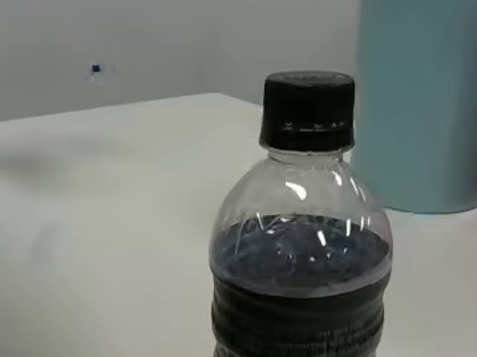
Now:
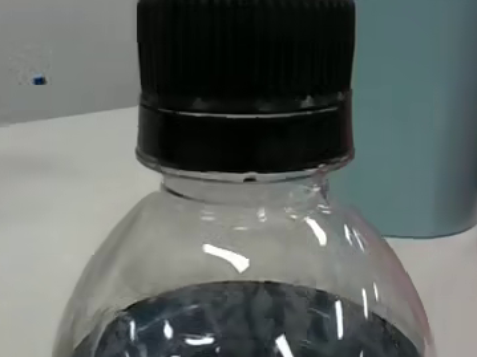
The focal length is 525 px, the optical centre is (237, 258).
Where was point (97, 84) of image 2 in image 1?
[148, 72]
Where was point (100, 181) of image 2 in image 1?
[163, 161]
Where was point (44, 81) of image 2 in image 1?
[99, 68]
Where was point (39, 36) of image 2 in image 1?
[97, 28]
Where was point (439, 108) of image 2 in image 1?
[448, 107]
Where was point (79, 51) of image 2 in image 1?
[132, 41]
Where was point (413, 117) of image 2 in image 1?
[427, 114]
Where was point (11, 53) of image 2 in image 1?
[72, 44]
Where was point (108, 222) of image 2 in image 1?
[174, 195]
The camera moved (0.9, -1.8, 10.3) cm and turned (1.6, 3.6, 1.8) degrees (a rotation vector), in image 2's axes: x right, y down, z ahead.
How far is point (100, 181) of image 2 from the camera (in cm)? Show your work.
In image 1: (163, 161)
Lens distortion: small
With the camera's turn undone = (163, 161) rotated by (-1.6, -3.6, -1.8) degrees = (127, 178)
Disparity in x = 127 - 100 = 27 px
Pixels from centre = 127 - 237 = -110 px
Depth = (focal length * move right - pixels from centre * move ahead) / disparity = (525 * 0.9 - (-110) * 10.3) / 27 = (472.5 - (-1133)) / 27 = 1605.5 / 27 = 59.5 cm
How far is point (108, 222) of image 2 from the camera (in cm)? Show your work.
In image 1: (174, 195)
Lens distortion: small
With the camera's turn undone = (174, 195) rotated by (-1.6, -3.6, -1.8) degrees = (139, 212)
Disparity in x = 139 - 108 = 31 px
Pixels from centre = 139 - 237 = -98 px
Depth = (focal length * move right - pixels from centre * move ahead) / disparity = (525 * 0.9 - (-98) * 10.3) / 31 = (472.5 - (-1009.4)) / 31 = 1481.9 / 31 = 47.8 cm
